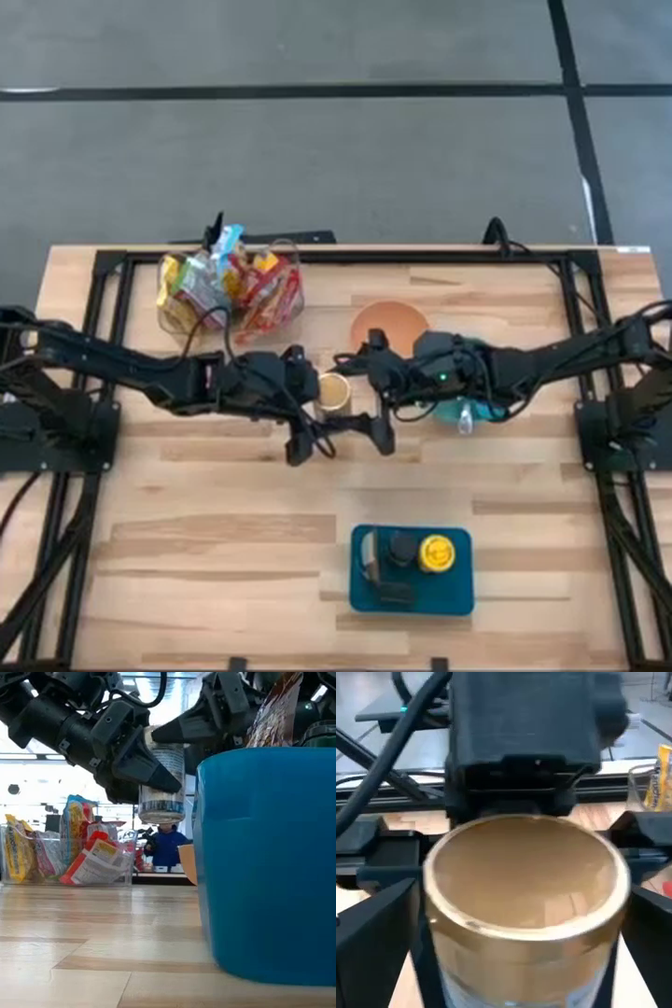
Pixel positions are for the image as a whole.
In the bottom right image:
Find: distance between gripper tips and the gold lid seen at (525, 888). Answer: It measures 13 millimeters.
